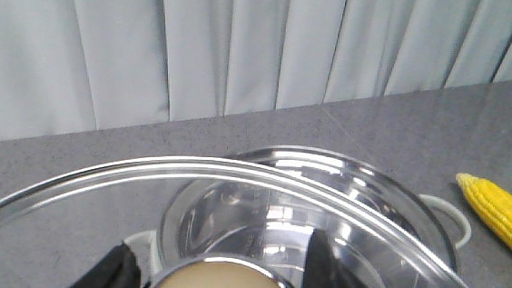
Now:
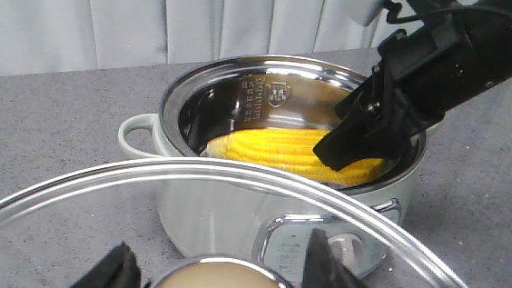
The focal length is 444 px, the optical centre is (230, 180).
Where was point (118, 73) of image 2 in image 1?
[118, 134]
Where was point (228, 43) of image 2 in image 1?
[233, 99]
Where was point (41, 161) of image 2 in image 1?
[32, 252]
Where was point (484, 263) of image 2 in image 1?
out of view
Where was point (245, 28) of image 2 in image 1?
[251, 83]
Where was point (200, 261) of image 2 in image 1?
moved
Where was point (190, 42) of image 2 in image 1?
[193, 99]
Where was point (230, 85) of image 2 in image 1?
hidden
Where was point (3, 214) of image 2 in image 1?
moved
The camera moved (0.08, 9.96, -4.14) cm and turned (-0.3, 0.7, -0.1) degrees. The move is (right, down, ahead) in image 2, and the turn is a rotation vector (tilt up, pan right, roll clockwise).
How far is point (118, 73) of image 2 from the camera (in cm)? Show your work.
Same point in image 1: (118, 134)
Lens distortion: small
Corrected for the turn = (118, 134) rotated by (0.3, -0.7, 0.1) degrees = (112, 131)
Shift in y = 131 − 73 = 58 px
Pixels from centre = 131 − 180 = -49 px
Depth = (focal length × move down − pixels from centre × move ahead) ÷ shift = (444 × 9.96 − (-49) × (-4.14)) ÷ 58 = (4422.24 − 202.86) ÷ 58 = 4219.38 ÷ 58 = 72.7 cm
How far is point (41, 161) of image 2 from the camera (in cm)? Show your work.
Same point in image 1: (32, 252)
Lens distortion: small
Corrected for the turn = (32, 252) rotated by (0.3, -0.7, 0.1) degrees = (26, 250)
Shift in y = 250 − 161 = 89 px
Pixels from centre = 250 − 180 = 70 px
Depth = (focal length × move down − pixels from centre × move ahead) ÷ shift = (444 × 9.96 − 70 × (-4.14)) ÷ 89 = (4422.24 − (-289.8)) ÷ 89 = 4712.04 ÷ 89 = 52.9 cm
